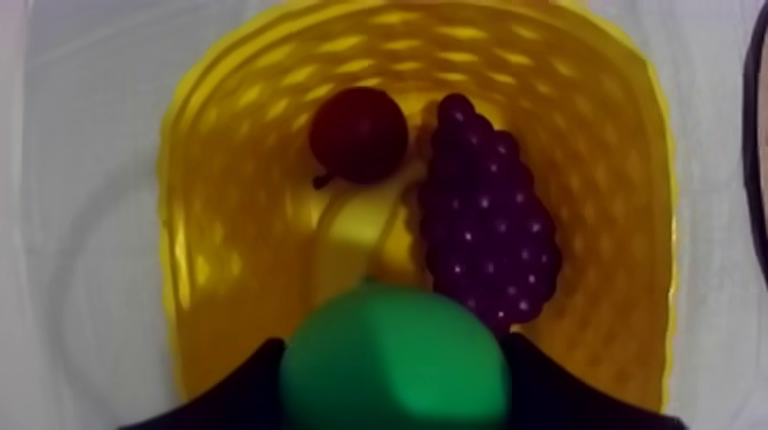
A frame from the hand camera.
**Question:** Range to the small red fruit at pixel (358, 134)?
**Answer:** around 8.6 in

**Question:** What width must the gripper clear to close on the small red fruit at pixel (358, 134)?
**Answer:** around 2.0 in

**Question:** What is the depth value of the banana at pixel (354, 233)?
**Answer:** around 9.4 in

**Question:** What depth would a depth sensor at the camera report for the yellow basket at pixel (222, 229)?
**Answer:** around 7.7 in

